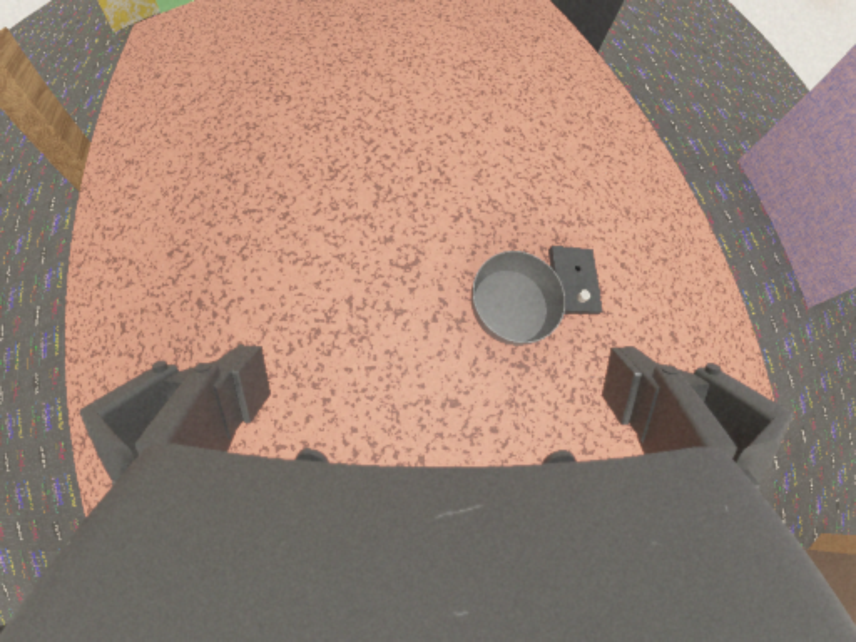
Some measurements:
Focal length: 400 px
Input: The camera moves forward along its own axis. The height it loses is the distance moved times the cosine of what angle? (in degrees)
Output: Around 17°.
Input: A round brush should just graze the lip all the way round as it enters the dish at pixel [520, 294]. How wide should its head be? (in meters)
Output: Around 0.092 m.
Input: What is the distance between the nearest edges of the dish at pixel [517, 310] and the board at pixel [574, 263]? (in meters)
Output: Around 0.008 m.
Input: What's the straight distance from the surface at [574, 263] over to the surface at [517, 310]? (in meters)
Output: Around 0.090 m.
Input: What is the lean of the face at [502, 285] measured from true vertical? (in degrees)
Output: Around 90°.
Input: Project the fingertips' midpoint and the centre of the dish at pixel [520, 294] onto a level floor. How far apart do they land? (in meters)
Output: Around 0.157 m.
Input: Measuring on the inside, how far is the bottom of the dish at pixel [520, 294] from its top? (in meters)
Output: Around 0.033 m.
